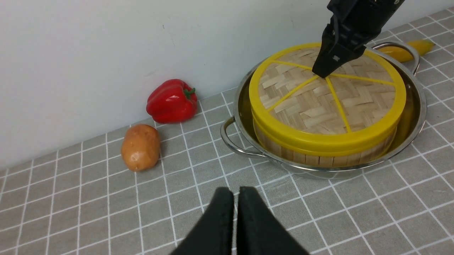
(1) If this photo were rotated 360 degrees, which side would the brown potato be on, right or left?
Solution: left
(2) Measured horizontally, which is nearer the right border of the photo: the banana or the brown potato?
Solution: the banana
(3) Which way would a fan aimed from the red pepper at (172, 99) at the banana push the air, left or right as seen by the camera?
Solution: right
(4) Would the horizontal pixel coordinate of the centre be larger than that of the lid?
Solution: no
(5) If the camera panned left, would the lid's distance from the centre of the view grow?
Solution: yes
